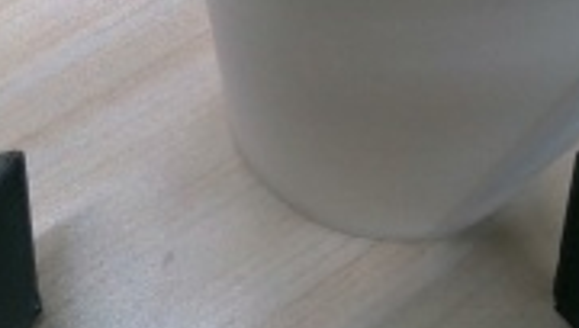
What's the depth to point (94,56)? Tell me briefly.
Maybe 13 centimeters.

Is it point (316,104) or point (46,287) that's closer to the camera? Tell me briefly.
Point (316,104) is the nearer one.

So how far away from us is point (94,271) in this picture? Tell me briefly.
I'd say 11 centimeters.

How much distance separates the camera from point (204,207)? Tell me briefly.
Roughly 12 centimeters from the viewpoint.

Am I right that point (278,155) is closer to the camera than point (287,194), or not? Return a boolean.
true

